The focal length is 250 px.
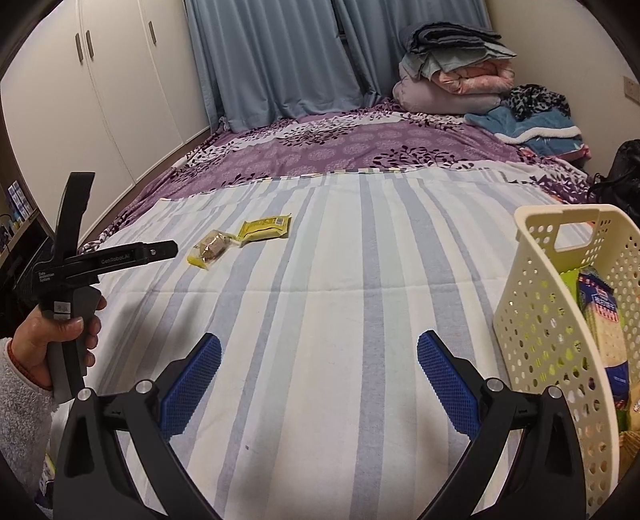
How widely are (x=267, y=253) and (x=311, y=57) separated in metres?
1.34

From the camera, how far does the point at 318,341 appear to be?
0.673 ft

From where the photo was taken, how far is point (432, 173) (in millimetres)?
549

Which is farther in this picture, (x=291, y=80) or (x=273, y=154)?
(x=291, y=80)

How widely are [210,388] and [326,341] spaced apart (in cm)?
11.5

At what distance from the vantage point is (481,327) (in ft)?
0.57

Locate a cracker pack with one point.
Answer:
(604,316)

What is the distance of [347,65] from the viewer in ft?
3.31

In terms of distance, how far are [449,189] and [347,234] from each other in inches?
8.78

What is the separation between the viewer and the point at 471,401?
0.197 feet

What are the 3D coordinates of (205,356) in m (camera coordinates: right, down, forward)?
(-0.049, 0.040, 0.092)

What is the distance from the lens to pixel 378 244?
11.15 inches

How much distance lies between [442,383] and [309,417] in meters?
0.11

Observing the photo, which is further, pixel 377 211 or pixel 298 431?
pixel 377 211

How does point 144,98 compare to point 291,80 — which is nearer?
point 144,98

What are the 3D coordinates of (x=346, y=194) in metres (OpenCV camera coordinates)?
(0.046, -0.118, 0.408)

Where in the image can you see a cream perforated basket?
(560, 320)

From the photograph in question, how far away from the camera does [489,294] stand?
7.70 inches

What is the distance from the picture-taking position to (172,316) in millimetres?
261
